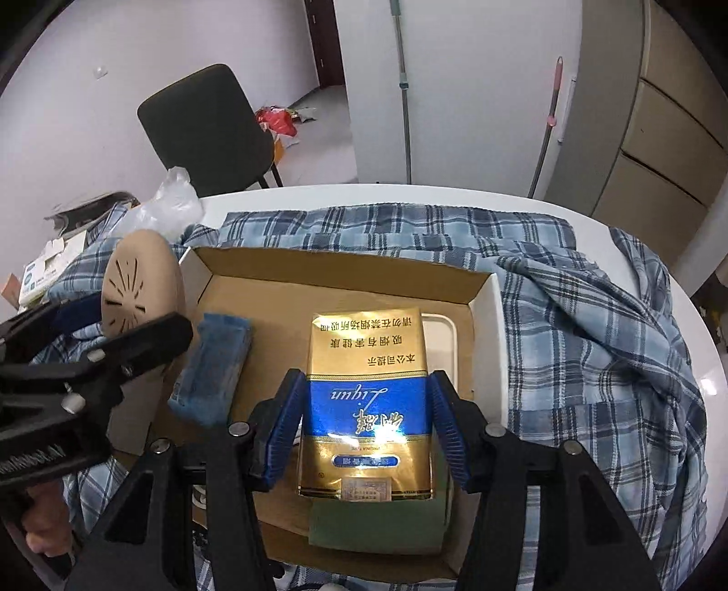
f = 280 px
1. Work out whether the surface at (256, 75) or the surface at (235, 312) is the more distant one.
surface at (256, 75)
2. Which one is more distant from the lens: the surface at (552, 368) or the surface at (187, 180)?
surface at (187, 180)
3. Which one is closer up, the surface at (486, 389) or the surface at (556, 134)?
surface at (486, 389)
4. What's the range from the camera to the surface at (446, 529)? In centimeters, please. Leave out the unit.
11.4
